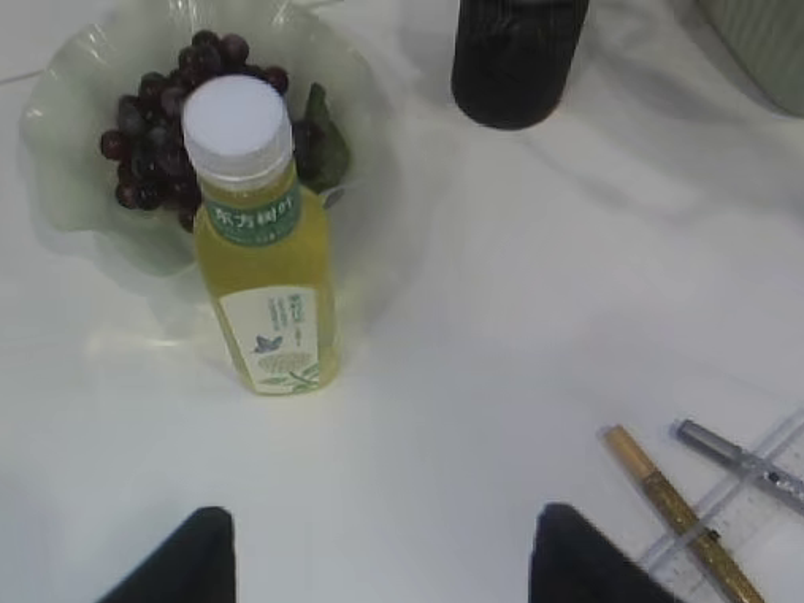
Please say whether the bottle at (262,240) is narrow enough for gripper fingers that open to 1in.
=> No
answer left or right: which way must the bottle move to be horizontally centred in the image?
=> right
